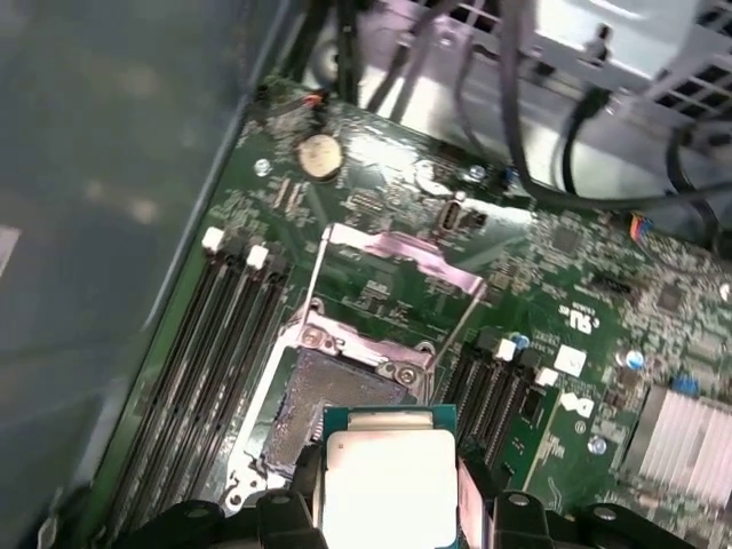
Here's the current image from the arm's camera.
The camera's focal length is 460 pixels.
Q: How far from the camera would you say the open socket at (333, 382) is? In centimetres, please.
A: 20.7
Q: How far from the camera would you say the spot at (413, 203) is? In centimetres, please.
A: 21.6
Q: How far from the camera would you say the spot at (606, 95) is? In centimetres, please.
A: 22.5
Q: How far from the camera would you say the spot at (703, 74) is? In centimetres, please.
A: 19.9
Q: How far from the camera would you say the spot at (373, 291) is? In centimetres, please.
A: 21.4
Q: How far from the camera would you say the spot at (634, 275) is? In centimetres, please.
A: 21.8
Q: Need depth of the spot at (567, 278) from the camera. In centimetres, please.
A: 21.7
